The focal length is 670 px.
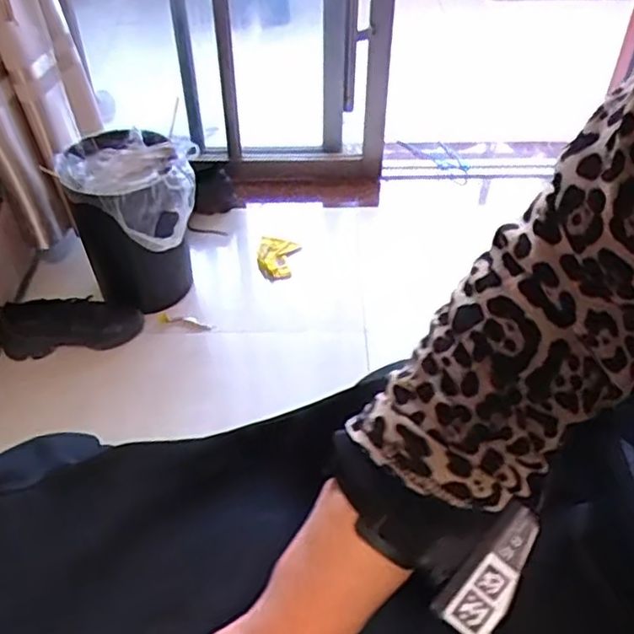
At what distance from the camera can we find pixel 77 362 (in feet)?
4.151

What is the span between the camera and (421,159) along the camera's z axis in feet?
5.757

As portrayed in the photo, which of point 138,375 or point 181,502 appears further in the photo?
point 138,375

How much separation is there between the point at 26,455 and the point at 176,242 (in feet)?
2.469

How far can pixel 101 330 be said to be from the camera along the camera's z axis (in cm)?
127.0

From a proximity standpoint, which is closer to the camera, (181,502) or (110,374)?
(181,502)

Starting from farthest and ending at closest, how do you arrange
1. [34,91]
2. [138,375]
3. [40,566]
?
[138,375] → [34,91] → [40,566]

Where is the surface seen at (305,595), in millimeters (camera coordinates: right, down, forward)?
(-6, 136, 327)

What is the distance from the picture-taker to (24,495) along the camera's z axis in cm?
46.9

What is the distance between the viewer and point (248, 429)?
1.712 feet

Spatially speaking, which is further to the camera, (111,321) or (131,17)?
(131,17)

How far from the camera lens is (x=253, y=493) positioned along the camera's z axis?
48.5 centimetres

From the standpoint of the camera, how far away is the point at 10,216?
1.246 meters

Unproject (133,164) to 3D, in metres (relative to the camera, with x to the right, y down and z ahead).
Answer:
(-0.324, -0.269, 1.183)

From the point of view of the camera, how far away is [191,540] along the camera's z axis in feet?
1.506

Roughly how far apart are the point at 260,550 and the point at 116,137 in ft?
3.205

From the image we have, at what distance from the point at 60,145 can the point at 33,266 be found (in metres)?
0.243

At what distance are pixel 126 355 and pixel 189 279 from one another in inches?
7.65

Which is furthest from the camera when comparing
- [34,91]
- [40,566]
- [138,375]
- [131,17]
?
[131,17]

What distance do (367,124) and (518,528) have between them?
1430mm

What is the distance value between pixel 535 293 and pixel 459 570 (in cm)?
13.8

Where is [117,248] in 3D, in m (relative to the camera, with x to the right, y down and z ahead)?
(-0.364, -0.125, 1.223)

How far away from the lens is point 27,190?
4.119ft
